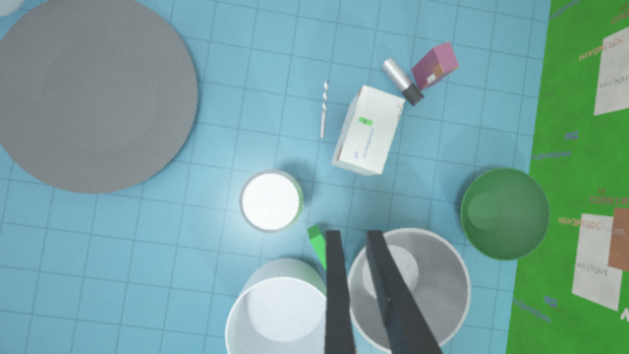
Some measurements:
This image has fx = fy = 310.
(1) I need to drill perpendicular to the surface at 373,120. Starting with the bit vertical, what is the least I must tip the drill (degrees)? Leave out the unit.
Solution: 0
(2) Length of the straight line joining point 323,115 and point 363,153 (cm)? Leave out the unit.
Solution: 9.7
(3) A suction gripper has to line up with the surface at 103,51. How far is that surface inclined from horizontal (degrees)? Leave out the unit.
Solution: 0
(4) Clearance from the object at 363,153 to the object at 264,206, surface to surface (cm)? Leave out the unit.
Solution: 4.8
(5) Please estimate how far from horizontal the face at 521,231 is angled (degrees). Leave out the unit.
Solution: 51
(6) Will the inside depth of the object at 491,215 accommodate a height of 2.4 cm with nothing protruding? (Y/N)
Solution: Y.
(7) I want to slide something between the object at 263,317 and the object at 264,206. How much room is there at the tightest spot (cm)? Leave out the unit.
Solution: 5.0
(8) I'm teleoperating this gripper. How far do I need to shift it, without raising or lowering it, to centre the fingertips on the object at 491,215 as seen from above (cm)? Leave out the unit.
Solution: 21.7
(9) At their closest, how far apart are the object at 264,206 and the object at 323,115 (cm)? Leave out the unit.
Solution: 6.1
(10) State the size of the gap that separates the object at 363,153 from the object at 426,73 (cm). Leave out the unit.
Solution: 5.7
